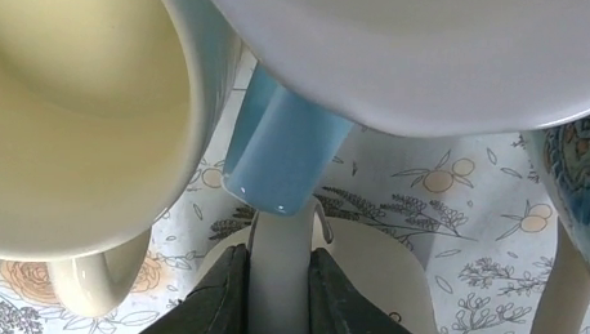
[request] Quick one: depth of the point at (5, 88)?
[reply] 0.180 m.
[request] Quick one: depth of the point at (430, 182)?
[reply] 0.224 m.
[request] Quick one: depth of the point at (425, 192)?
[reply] 0.227 m.
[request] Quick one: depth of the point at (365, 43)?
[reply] 0.075 m.
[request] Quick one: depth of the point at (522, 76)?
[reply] 0.071 m.
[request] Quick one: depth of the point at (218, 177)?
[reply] 0.222 m.
